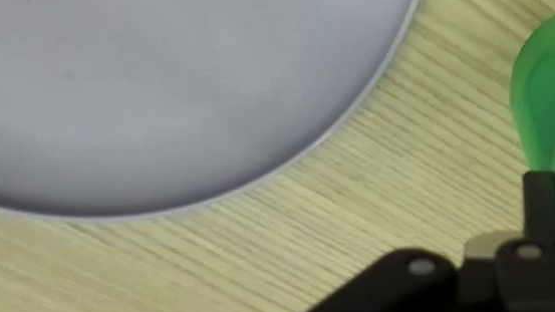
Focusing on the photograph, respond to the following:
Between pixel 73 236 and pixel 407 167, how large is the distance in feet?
0.458

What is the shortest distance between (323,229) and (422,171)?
0.049 meters

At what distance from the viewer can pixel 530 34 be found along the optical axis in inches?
10.73

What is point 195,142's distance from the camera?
0.299 m

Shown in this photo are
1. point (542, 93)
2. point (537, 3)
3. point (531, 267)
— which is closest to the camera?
point (531, 267)

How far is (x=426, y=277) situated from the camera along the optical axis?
0.382ft

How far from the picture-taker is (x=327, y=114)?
11.32 inches

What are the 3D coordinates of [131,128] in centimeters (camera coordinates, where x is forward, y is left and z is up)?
(29.9, 5.4, 1.1)

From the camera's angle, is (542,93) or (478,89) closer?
(542,93)

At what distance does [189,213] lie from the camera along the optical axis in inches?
12.37

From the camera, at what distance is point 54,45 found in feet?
0.951

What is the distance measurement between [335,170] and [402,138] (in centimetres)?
3.1

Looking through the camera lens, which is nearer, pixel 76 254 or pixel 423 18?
pixel 423 18

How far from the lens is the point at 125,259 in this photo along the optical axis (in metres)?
0.327

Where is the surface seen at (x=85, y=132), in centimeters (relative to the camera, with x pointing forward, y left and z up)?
(30.1, 7.1, 0.9)

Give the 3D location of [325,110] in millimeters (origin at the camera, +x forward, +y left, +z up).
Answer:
(287, -19, 18)

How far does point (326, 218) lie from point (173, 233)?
0.063 m

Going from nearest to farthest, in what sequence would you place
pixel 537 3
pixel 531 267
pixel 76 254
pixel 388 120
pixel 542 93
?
1. pixel 531 267
2. pixel 542 93
3. pixel 537 3
4. pixel 388 120
5. pixel 76 254

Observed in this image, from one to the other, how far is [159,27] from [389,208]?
117 millimetres

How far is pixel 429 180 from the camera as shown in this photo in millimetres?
303

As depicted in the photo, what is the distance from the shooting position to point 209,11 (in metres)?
0.278

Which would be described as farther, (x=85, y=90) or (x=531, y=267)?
(x=85, y=90)

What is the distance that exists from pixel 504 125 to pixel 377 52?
0.204 ft
